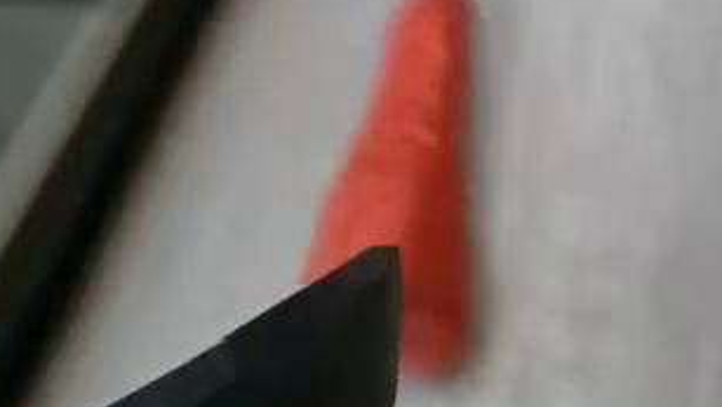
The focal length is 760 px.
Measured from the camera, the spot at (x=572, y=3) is 237 mm away.
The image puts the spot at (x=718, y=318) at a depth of 181 mm.
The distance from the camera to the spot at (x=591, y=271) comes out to 196 mm.
